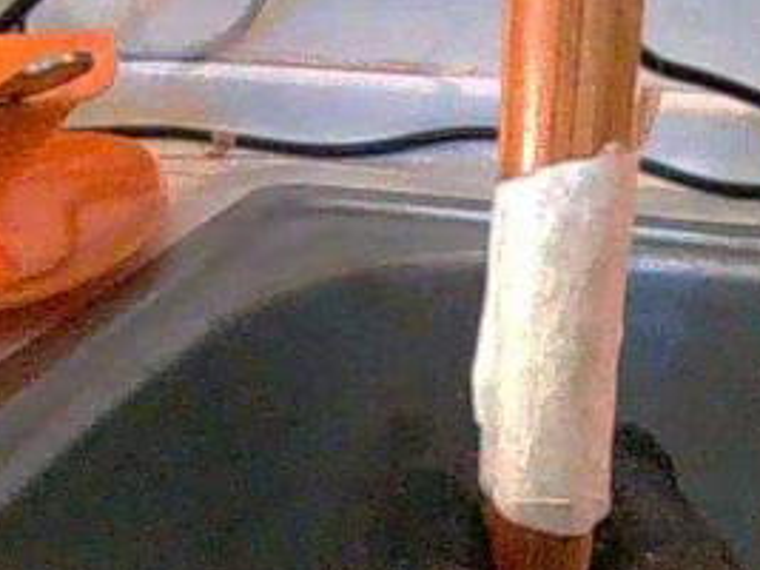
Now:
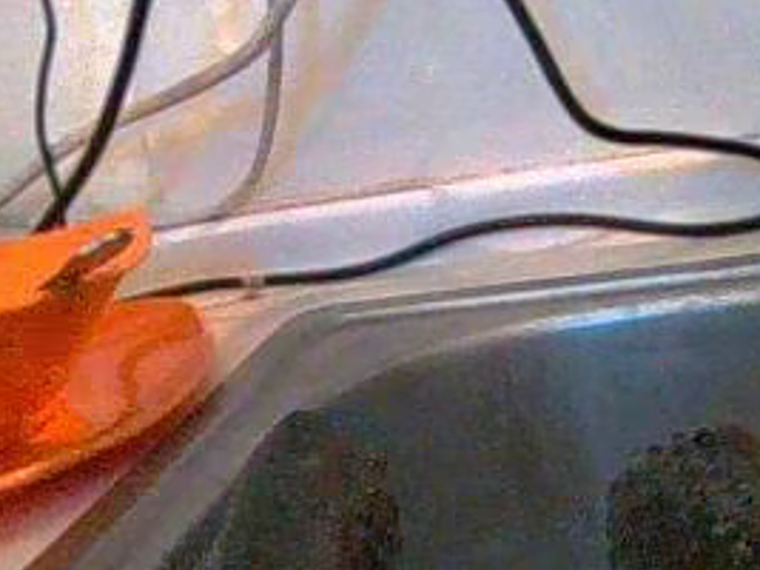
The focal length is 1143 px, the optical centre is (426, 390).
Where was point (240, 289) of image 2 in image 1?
[206, 144]
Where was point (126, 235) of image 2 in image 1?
[85, 60]
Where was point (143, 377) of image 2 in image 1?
[83, 226]
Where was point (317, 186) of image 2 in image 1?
[314, 48]
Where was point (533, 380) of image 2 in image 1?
hidden
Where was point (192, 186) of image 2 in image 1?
[175, 17]
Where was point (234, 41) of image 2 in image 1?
out of view
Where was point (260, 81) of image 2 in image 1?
out of view
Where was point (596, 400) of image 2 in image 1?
hidden
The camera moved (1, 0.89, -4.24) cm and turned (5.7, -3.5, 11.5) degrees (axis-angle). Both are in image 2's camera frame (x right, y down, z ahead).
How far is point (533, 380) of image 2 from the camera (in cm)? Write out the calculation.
In image 1: hidden, so can't triangulate
Depth by eye ~ 44.4 cm
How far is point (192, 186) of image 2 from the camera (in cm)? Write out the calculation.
In image 1: (175, 17)
Lens distortion: small
Without the rotation = (175, 17) rotated by (-5.7, 3.5, -11.5) degrees = (197, 190)
Shift in x = 197 - 192 = 5 px, too small to triangulate
Depth by eye ~ 55.7 cm
